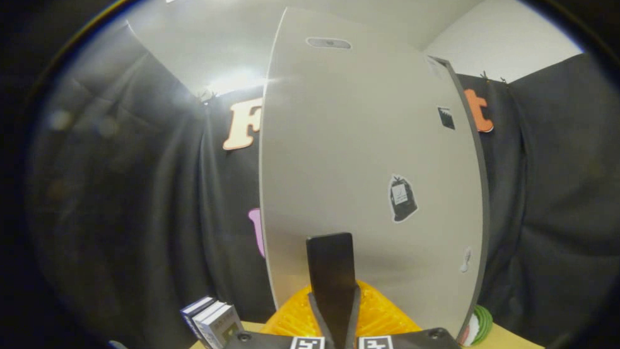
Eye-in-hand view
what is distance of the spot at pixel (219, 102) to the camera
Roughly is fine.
38in.
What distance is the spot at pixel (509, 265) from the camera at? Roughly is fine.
23in.
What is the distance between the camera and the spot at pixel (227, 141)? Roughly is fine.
36in.
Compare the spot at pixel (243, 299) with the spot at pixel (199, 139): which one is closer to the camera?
The spot at pixel (243, 299).
